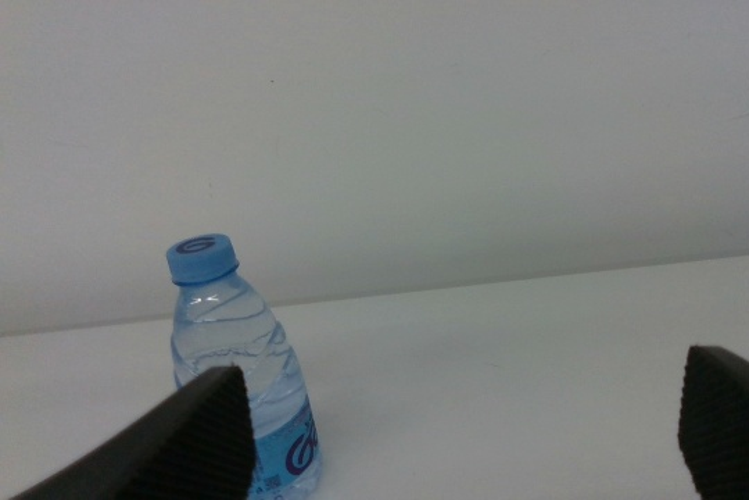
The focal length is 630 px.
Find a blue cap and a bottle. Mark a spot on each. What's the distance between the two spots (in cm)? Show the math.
Blue cap: at (201, 259), depth ≈ 32.5 cm
Bottle: at (229, 334), depth ≈ 32.5 cm
Offset in the image plane ≈ 4.1 cm
Depth offset = 32.5 − 32.5 = 0.0 cm
Distance = √(offset in the image plane² + depth offset²) = √(4.1² + 0.0²) = 4.1 cm
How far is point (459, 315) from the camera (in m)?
0.560
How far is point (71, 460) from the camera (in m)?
0.430
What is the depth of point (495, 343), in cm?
51.2
